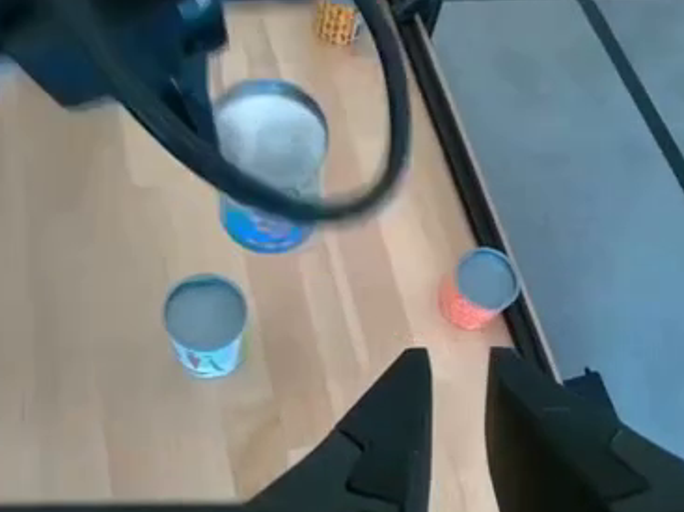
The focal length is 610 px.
If the box drawn around the grey-topped can located at (207, 324) is expanded until it covers the orange can located at (483, 289) too, which vertical edge of the box stays where it was, the left or right one?
A. left
B. right
A.
Which of the blue can located at (267, 155) or the orange can located at (483, 289) could the wrist camera touch with a longer straight move?
A. the blue can
B. the orange can
B.
Which way, right or left, should the view swing so the shot moves off the orange can located at (483, 289) and onto the grey-topped can located at (207, 324)?
A. right
B. left
B.
